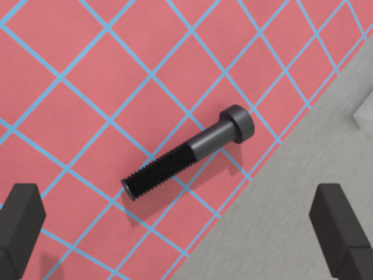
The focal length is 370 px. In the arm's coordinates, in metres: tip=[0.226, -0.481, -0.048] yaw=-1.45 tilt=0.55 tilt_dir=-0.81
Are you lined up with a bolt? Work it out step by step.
Bolt: at (192, 151)
Going straight down, the gripper lands at: (129, 154)
Error right in the picture ≈ 0.025 m
Error up in the picture ≈ 0.002 m
Picture right, in the arm's axes = (cos(yaw), sin(yaw)) = (cos(-1.45), sin(-1.45)) = (0.121, -0.993)
Picture up, in the arm's axes = (-sin(yaw), cos(yaw)) = (0.993, 0.121)
Move = error right * picture right + error up * picture up = 0.025 * (0.121, -0.993) + 0.002 * (0.993, 0.121) = (0.005, -0.025) m
Target = tip + move = (0.226, -0.481) + (0.005, -0.025) = (0.231, -0.506) m
Distance to move = sqrt(0.005^2 + (-0.025)^2) = 0.025 m
Lined up (within 0.02 m)? 0.025 >= 0.02, so no
